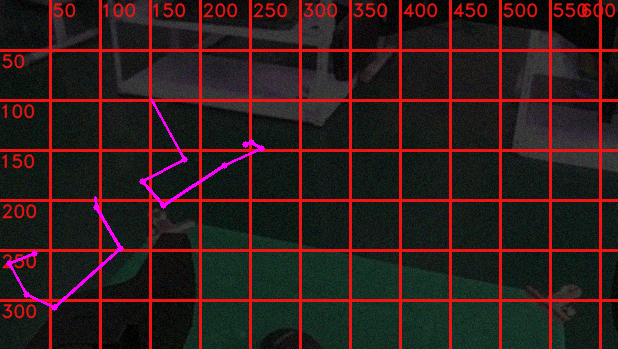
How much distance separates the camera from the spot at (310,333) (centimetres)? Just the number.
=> 75.9
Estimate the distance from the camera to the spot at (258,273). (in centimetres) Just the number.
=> 84.8
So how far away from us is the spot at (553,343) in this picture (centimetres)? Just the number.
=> 73.6
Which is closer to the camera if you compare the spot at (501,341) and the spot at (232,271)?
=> spot at (501,341)
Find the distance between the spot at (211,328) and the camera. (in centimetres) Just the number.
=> 76.9
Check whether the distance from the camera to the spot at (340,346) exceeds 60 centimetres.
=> Yep
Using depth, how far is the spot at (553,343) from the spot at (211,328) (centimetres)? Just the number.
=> 39.5
